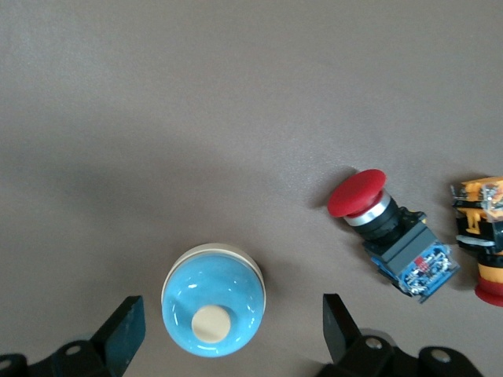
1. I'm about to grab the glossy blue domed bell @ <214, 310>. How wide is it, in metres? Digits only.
0.058
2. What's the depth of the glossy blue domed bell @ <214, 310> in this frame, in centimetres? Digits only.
15.6
